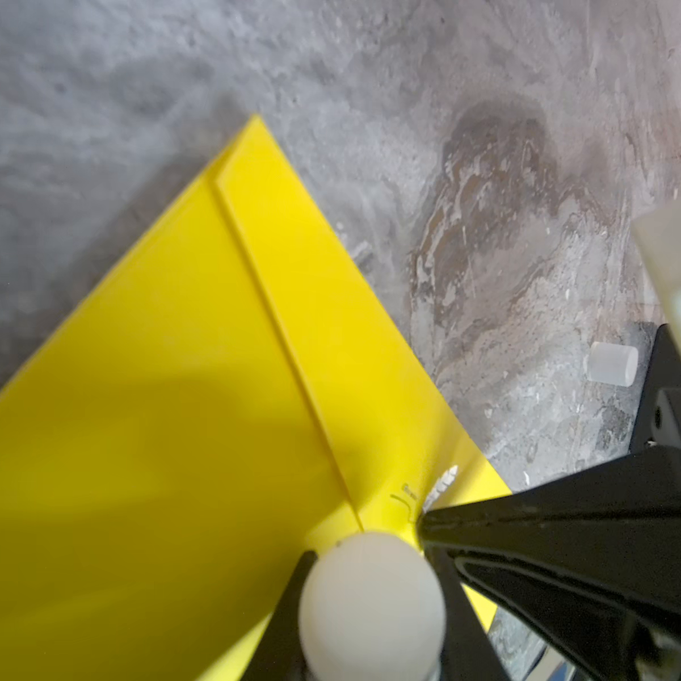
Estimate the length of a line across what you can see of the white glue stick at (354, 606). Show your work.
Physical span ~ 2.5 cm
Endpoints: (299, 606), (445, 606)
Span in pixels = 445 - 299 = 146 px
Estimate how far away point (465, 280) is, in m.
0.139
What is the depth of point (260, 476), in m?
0.085
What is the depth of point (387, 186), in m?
0.105
